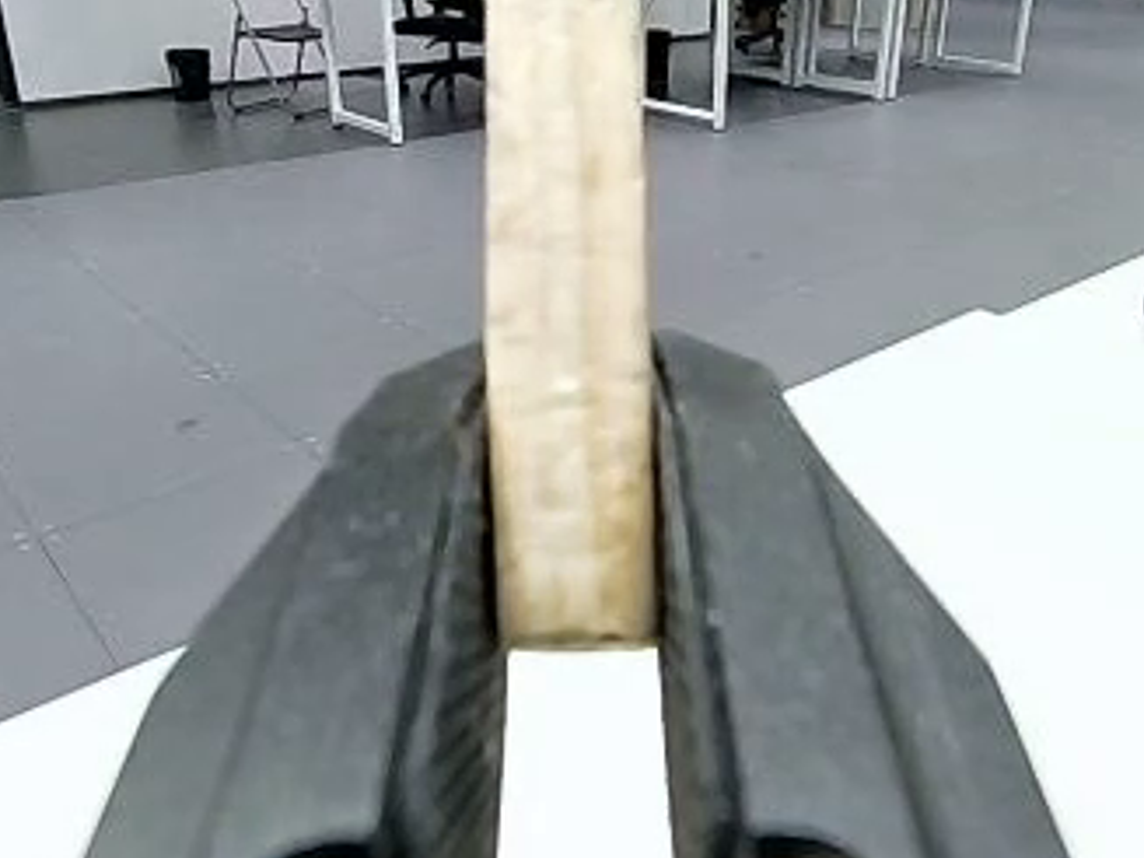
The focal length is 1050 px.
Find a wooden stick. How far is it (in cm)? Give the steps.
Position in the image: (568, 285)
Edges: (487, 54), (637, 51)
Size in the image = √((637 - 487)² + (54 - 51)²) = 150 px
Actual size ≈ 1.2 cm
Distance from the camera = focal length · actual size / size in the image = 1050 · 1.2 / 150 = 8.4 cm
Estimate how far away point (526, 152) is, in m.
0.082
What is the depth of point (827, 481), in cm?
7.3
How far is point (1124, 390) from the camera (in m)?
0.651
